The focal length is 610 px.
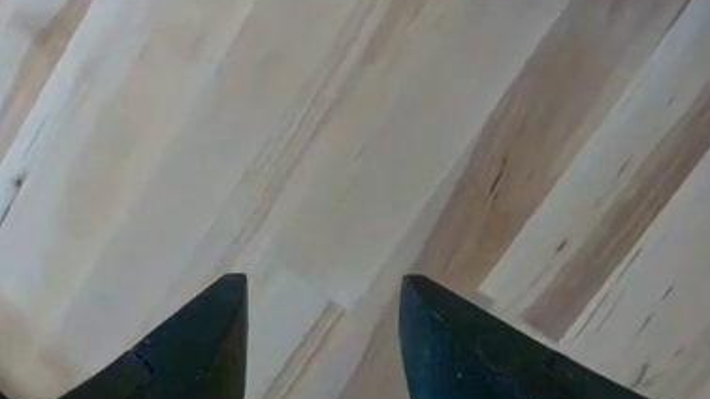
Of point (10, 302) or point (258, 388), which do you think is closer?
point (258, 388)

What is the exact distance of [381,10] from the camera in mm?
316

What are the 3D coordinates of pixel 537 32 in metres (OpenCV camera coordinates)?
(0.086, -0.080, 0.305)

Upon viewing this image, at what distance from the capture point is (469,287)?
0.311 m

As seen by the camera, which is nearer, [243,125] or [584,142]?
[584,142]

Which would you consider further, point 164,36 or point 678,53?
point 164,36

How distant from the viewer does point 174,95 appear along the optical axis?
332 millimetres

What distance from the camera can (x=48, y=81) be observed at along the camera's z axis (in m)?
0.344

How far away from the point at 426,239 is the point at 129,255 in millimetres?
167

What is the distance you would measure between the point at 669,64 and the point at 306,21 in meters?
0.173

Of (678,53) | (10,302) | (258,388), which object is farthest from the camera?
(10,302)

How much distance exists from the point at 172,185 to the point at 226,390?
26.9 cm

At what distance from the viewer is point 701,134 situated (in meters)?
0.296

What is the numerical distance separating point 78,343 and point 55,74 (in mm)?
161

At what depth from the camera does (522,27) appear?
306 mm

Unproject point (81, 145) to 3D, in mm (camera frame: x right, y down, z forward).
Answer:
(-161, -32, 341)

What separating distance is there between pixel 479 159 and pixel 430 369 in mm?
227

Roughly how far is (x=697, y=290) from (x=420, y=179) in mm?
133

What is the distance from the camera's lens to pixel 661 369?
29.9cm

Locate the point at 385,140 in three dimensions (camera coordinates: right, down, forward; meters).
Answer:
(0.014, -0.030, 0.316)

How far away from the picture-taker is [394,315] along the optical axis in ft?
1.038

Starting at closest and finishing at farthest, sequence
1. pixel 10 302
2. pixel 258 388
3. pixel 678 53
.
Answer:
pixel 678 53, pixel 258 388, pixel 10 302

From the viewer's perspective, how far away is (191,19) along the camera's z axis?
0.330 m
